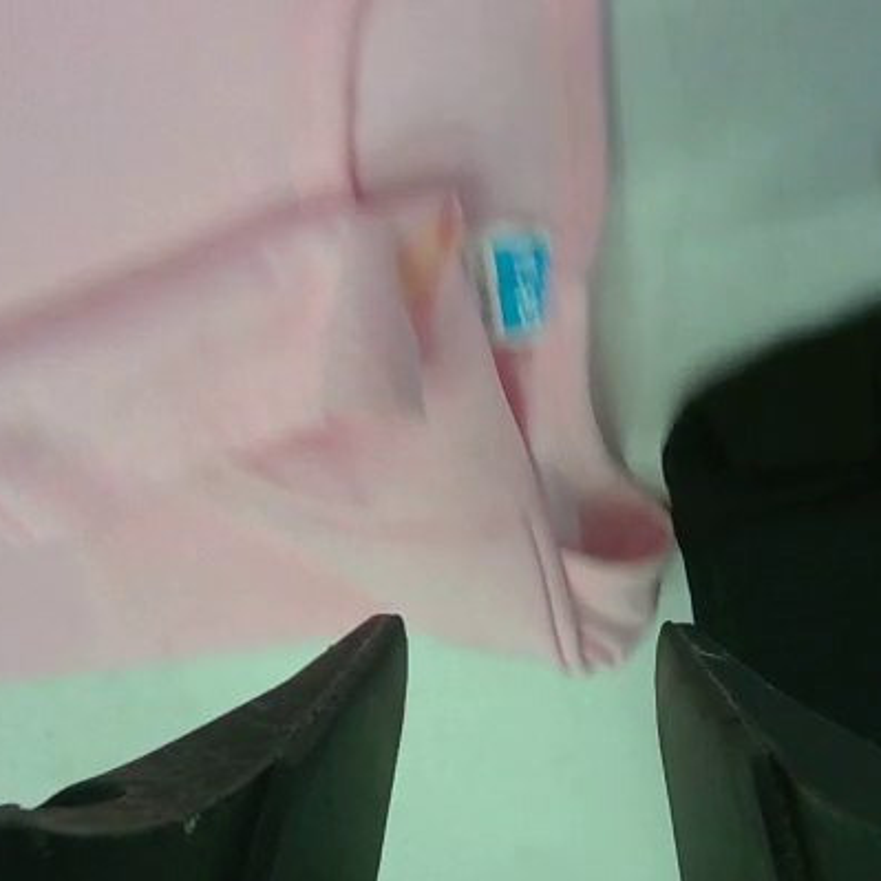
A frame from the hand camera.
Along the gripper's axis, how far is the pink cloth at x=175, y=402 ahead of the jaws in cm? The approach-axis offset between the TCP and the pink cloth is 9.2 cm.
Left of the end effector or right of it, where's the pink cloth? Measured against the claw, the pink cloth lies left.
